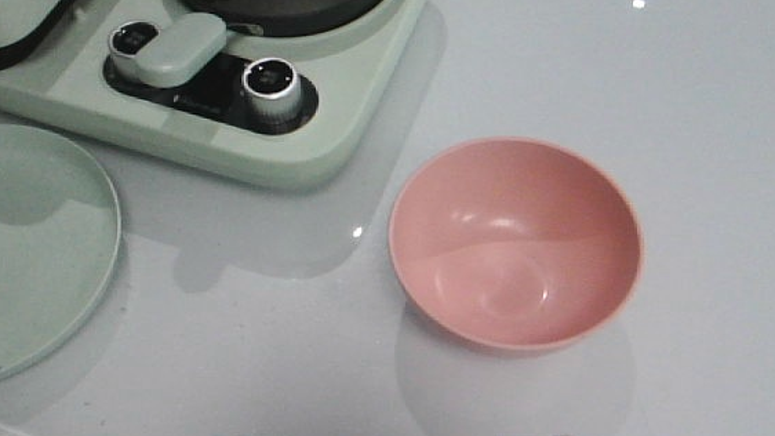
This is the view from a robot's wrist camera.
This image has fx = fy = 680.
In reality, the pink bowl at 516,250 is 0.131 m wide.
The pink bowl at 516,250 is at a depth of 0.407 m.
